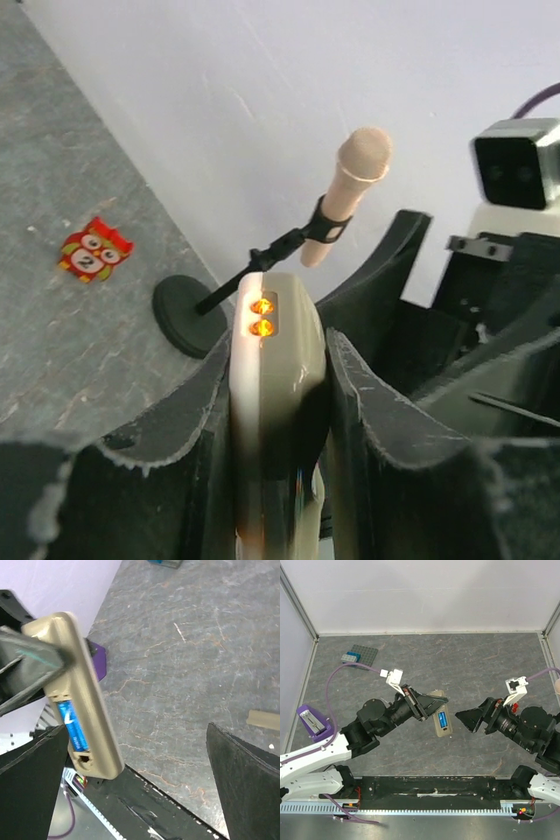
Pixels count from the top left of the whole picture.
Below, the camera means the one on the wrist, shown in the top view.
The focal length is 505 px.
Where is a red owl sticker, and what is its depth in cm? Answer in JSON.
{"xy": [95, 251], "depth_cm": 50.5}
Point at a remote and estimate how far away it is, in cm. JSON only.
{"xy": [276, 385], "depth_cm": 10.5}
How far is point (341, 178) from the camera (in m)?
0.480
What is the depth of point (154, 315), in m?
0.594
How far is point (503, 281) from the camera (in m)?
0.243
